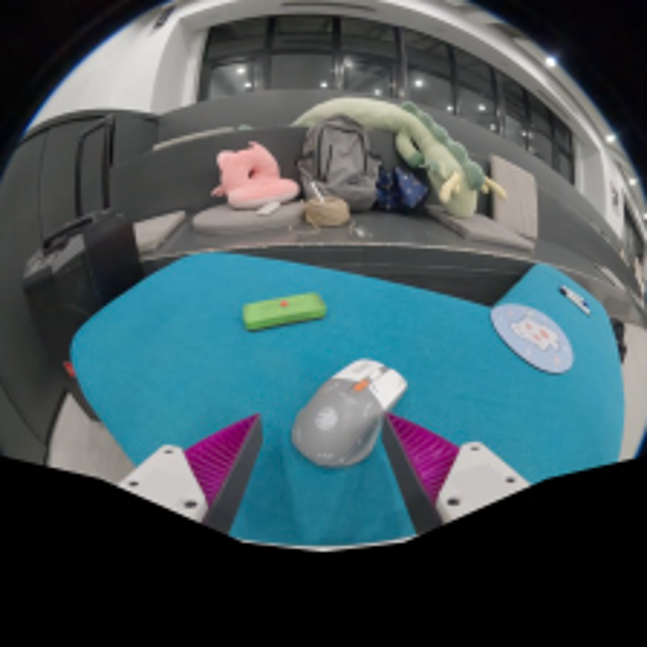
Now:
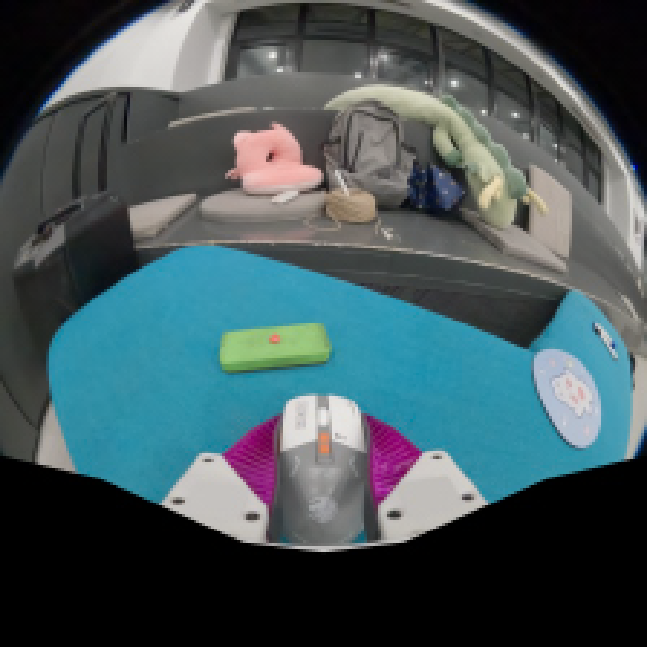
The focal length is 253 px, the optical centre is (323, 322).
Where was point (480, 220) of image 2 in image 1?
[444, 213]
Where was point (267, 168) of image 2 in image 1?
[250, 184]
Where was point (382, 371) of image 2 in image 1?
[365, 321]
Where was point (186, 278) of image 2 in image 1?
[198, 276]
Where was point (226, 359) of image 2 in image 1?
[251, 320]
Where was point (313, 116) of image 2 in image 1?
[286, 134]
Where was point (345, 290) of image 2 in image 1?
[330, 274]
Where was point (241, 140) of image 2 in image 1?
[224, 159]
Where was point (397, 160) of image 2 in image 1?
[364, 167]
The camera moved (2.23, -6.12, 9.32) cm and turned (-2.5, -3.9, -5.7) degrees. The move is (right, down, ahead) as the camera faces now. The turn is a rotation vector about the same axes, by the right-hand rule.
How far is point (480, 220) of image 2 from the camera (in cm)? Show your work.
Same point in image 1: (444, 213)
Lens distortion: too large to triangulate
Estimated depth ~ 80.3 cm
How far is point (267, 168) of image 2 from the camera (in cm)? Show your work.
Same point in image 1: (250, 184)
Lens distortion: too large to triangulate
Estimated depth ~ 75.1 cm
